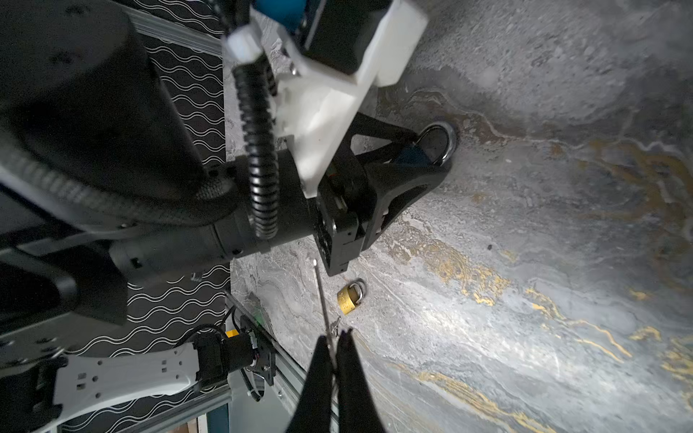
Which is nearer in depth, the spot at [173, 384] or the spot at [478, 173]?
spot at [478, 173]
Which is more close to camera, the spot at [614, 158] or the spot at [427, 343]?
spot at [614, 158]
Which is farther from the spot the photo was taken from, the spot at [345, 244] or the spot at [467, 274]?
spot at [467, 274]
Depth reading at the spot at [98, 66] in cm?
6.7
